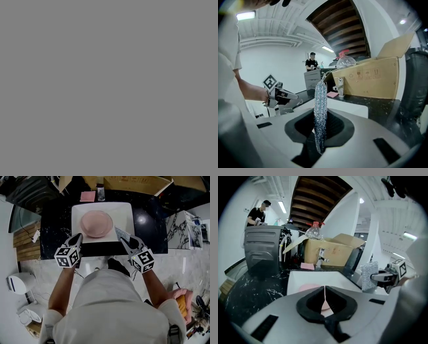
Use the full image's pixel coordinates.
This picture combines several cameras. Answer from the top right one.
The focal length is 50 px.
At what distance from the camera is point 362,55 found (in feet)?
5.293

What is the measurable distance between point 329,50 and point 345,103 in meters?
3.637

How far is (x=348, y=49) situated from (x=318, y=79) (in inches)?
72.61

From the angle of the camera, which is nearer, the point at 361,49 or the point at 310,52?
the point at 361,49

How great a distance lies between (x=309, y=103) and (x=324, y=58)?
11.458ft

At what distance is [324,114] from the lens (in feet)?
0.273

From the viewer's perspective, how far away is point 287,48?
1698 millimetres

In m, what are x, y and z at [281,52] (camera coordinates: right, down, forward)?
(-1.676, -1.262, 1.554)

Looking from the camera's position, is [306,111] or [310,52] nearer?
[306,111]

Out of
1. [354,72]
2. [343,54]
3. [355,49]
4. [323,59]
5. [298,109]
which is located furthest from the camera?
[323,59]

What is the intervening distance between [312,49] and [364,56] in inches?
104.12

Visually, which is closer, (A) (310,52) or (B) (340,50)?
(B) (340,50)

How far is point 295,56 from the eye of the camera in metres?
2.019

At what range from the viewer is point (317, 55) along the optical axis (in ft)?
9.473

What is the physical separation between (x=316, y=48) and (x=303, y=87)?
2.298 m

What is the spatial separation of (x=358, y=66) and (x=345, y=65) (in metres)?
0.218

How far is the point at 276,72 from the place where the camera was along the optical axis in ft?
5.066

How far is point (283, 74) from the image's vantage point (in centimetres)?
175.2

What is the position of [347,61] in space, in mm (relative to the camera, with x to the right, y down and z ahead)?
(271, -249, 509)

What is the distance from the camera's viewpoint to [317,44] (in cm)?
226.2

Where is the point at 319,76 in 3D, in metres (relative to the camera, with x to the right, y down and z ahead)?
(-0.051, -0.113, 0.805)

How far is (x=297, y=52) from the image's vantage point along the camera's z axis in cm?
204.6

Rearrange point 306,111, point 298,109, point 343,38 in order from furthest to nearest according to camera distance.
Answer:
1. point 343,38
2. point 298,109
3. point 306,111
